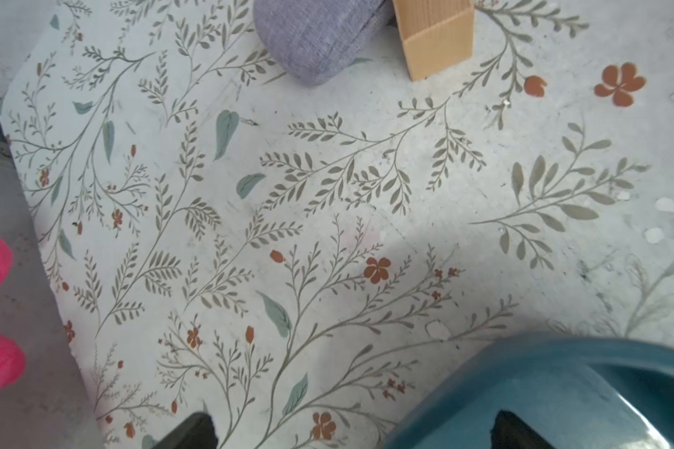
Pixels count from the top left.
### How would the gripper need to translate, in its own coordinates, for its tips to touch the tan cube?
Right by 29 mm / up by 114 mm / forward by 79 mm

